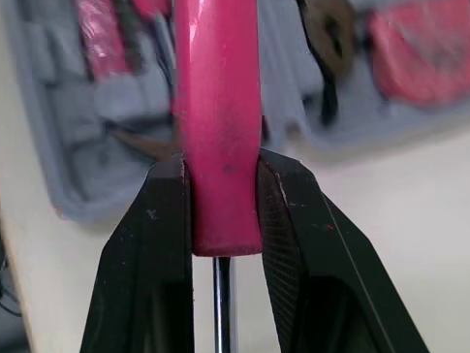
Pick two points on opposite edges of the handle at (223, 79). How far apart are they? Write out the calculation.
Real size ≈ 1.9 cm
Edge pixels: (178, 81), (259, 78)
Size in the image = √((259 - 178)² + (81 - 78)²) = 81 px
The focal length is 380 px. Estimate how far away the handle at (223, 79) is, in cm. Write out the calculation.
Distance from the camera = focal length · real size / size in the image = 380 · 1.9 / 81 = 8.9 cm
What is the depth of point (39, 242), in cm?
20.1
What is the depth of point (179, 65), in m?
0.094
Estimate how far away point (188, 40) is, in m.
0.091
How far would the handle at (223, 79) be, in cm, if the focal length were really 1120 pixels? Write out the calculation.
Distance from the camera = focal length · real size / size in the image = 1120 · 1.9 / 81 = 26.3 cm
